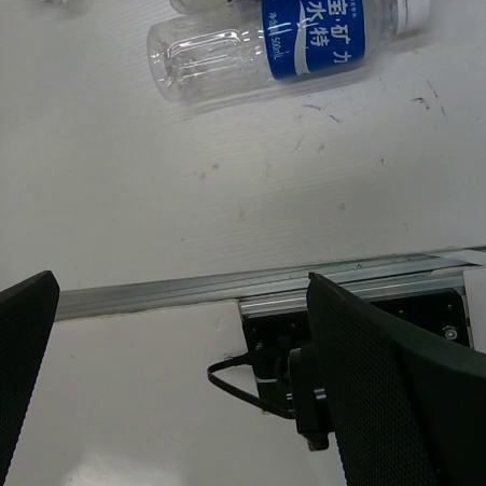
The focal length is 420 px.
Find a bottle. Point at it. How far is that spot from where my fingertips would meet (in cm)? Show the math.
Where the fingertips would meet: at (180, 280), depth ≈ 14.9 cm
Bottle: at (314, 28), depth ≈ 29.4 cm
Ahead = object depth − fingertip depth = 29.4 − 14.9 = 14.5 cm
Right of the fingertips ≈ 8.8 cm
Down from the fingertips ≈ -16.1 cm
Straight-line distance = √(ahead² + right² + down²) = √(14.5² + 8.8² + (-16.1)²) = 23.4 cm
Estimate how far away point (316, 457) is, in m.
0.445
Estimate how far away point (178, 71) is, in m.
0.392
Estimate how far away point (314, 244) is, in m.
0.394
